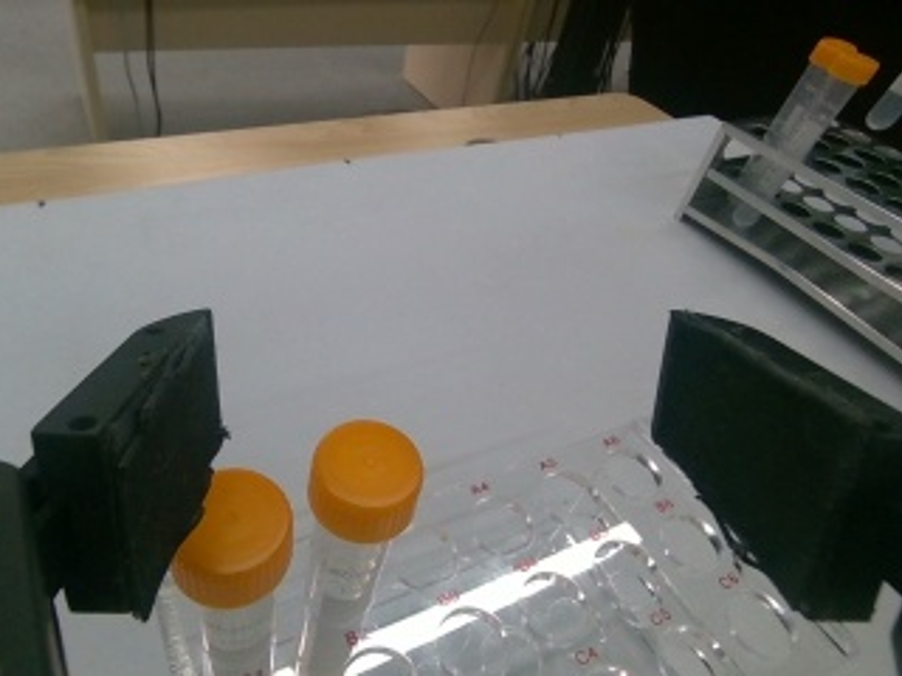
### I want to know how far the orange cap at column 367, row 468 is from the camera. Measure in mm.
Roughly 111 mm.

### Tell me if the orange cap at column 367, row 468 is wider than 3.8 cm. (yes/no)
No.

